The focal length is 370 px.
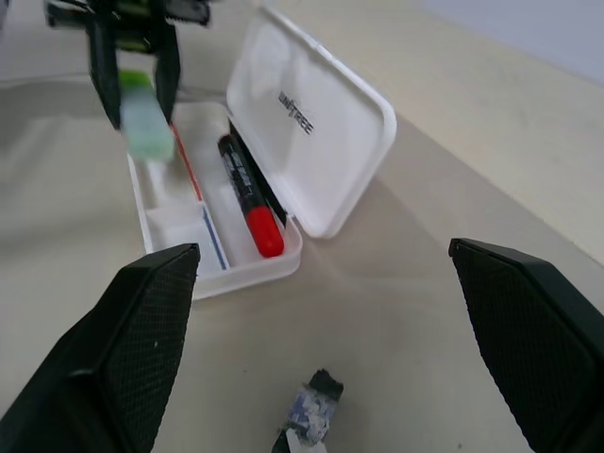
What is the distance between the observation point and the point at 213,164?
11.38 inches

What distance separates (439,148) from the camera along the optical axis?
355 millimetres

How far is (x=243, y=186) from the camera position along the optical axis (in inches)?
9.61

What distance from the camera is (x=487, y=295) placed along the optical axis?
8.4 cm

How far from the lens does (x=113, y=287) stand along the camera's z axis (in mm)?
69

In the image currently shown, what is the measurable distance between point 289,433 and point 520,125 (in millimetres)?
417

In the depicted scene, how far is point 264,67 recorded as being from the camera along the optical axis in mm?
286

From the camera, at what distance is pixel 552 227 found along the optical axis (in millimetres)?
279

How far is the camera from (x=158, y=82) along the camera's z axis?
257mm

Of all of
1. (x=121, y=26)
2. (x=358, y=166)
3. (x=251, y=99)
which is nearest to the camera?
(x=358, y=166)

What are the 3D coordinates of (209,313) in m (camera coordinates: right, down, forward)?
(-0.046, 0.045, 0.194)

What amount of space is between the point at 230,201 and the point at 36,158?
0.154 metres

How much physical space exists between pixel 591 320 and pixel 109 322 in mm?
80

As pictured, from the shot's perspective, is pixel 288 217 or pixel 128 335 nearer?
pixel 128 335

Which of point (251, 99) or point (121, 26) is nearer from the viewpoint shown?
point (121, 26)

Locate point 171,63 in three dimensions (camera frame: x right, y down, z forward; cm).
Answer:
(-8.6, -11.3, 25.6)

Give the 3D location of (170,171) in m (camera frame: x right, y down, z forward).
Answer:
(-0.094, -0.042, 0.278)

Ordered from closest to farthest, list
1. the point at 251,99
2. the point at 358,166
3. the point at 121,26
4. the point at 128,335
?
the point at 128,335
the point at 358,166
the point at 121,26
the point at 251,99

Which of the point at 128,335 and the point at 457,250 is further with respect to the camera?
the point at 457,250

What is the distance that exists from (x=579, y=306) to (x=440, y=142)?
13.03 inches

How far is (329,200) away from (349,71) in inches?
2.80

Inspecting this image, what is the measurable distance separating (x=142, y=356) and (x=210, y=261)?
6.12 inches

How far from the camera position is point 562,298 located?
0.065 metres
